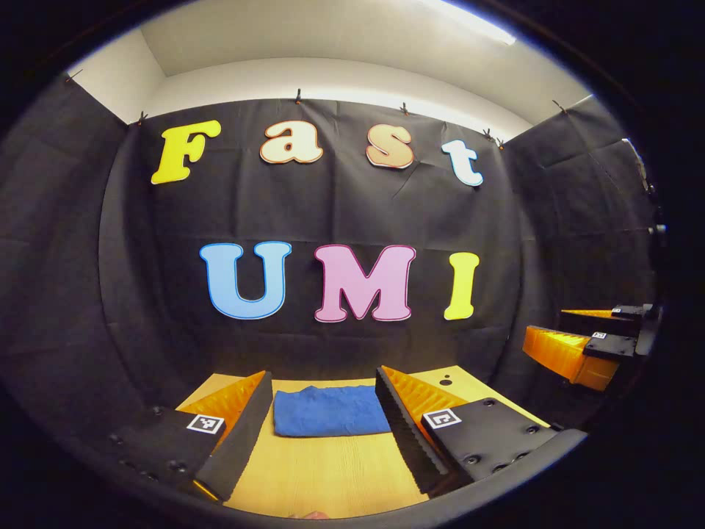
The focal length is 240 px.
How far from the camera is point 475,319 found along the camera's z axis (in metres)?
0.617

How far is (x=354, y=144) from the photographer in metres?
0.551

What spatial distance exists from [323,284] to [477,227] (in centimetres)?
46.9

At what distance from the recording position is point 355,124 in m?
0.551

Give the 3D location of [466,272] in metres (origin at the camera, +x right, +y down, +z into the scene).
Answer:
(0.326, 0.022, 0.612)

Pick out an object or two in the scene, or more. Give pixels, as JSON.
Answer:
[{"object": "wooden table", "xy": [324, 477]}]

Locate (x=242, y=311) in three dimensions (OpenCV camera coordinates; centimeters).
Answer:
(-26.6, 13.0, 51.9)

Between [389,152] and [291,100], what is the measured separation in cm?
34.9

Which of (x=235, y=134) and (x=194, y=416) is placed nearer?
(x=194, y=416)

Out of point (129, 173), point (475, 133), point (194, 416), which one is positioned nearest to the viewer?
point (194, 416)

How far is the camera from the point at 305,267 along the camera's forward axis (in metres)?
0.547

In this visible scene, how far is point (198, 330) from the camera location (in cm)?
50.7

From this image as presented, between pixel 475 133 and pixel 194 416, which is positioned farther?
pixel 475 133

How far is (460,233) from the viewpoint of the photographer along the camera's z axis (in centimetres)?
60.1

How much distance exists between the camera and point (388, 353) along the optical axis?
0.591m

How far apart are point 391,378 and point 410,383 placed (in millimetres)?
14

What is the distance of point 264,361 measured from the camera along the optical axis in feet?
1.771

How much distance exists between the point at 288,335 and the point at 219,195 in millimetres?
436
